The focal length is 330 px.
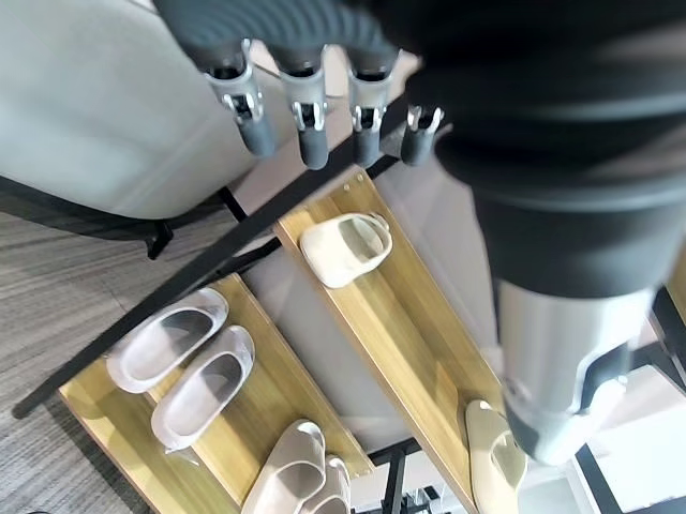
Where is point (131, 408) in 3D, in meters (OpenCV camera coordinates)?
(-0.418, 0.254, 0.640)

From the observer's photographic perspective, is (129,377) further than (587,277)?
Yes

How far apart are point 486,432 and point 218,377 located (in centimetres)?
47.1

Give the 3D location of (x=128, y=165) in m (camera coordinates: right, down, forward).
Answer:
(-0.448, -0.224, 0.676)

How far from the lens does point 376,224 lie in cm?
48.0

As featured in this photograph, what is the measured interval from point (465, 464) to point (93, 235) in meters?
0.969

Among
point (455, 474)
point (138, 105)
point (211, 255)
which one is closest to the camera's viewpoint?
point (211, 255)

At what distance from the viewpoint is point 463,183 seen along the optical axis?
69 mm

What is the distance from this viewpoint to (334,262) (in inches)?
15.66

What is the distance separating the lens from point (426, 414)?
1.531ft

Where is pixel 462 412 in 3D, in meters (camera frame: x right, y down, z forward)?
(0.214, 0.261, 0.634)

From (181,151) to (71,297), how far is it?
40.8 centimetres

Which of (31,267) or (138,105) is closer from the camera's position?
(138,105)

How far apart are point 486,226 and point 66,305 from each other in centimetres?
91.7

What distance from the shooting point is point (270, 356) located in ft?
2.401

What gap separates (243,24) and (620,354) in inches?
4.39

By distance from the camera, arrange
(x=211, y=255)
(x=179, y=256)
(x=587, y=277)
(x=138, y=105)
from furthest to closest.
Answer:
(x=179, y=256) > (x=138, y=105) > (x=211, y=255) > (x=587, y=277)

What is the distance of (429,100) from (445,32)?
0.045 ft

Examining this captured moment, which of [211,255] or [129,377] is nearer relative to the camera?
[211,255]

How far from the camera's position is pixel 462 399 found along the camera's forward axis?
0.669 metres

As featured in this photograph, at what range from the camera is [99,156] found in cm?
63.9

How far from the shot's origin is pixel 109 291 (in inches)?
31.92

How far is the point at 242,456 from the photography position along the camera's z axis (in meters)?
0.599
